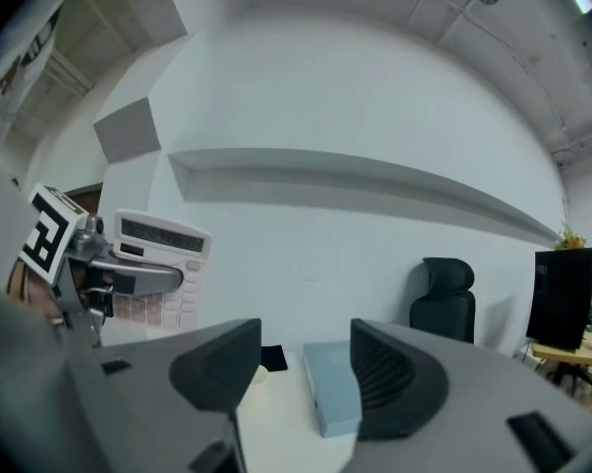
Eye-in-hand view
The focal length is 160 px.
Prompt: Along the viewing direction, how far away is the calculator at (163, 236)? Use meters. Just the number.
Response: 0.146

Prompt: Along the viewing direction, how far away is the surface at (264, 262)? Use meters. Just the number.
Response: 0.630

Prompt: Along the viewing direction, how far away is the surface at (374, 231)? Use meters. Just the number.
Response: 0.651

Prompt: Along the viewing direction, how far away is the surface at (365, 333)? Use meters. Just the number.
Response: 0.074

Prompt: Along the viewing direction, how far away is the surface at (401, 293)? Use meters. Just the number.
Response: 0.632

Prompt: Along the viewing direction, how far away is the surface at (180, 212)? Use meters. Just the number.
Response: 0.623

